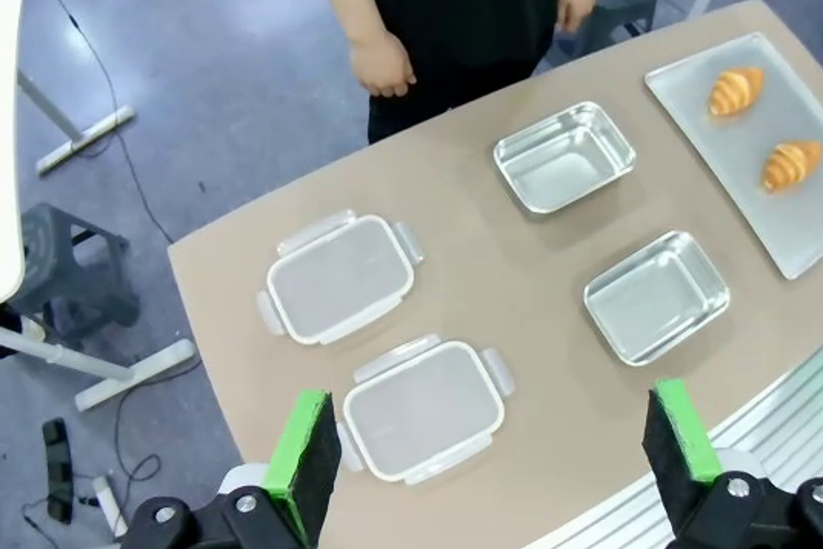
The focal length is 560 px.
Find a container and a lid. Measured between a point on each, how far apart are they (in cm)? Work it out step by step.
Container: pixel (565, 156), depth ≈ 83.1 cm
Lid: pixel (433, 409), depth ≈ 68.8 cm
Gap across the image ≈ 39.1 cm
Depth gap = 83.1 − 68.8 = 14.3 cm
Total distance = √(gap across the image² + depth gap²) = √(39.1² + 14.3²) = 41.6 cm
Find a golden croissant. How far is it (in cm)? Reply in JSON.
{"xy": [736, 89], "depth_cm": 84.2}
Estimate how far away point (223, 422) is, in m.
1.499
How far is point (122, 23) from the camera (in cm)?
198.7
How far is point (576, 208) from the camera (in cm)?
79.7
